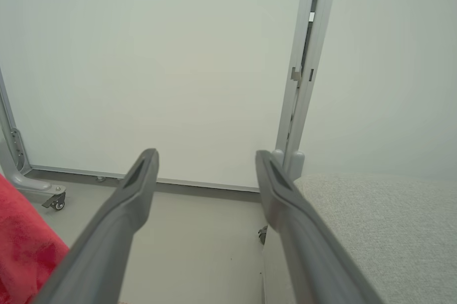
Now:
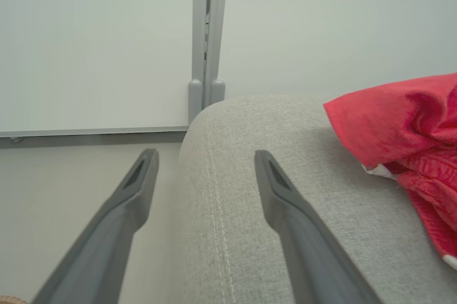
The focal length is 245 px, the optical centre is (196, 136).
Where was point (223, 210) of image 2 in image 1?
hidden
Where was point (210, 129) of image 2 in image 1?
[309, 197]
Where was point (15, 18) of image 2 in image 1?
[150, 94]
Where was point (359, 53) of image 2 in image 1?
[440, 140]
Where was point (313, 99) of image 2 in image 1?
[398, 183]
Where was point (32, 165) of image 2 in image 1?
hidden
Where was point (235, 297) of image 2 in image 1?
out of view
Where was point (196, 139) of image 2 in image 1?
hidden
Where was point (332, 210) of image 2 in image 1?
[421, 272]
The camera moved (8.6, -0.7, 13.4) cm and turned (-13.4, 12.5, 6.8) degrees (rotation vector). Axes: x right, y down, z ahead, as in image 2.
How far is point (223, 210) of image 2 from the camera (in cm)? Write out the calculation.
In image 1: hidden, so can't triangulate
Depth by eye ~ 23.2 cm
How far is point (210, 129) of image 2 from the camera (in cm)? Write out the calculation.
In image 1: (309, 197)
Lens distortion: small
With the camera's turn undone = (309, 197) rotated by (13.4, -12.5, -6.8) degrees = (250, 127)
Parallax in x = 250 - 210 = 40 px
Pixels from centre = 250 - 196 = 54 px
Depth = (focal length * move right - pixels from centre * move ahead) / parallax = (245 * 8.6 - 54 * 13.4) / 40 = (2107 - 723.6) / 40 = 1383.4 / 40 = 34.6 cm
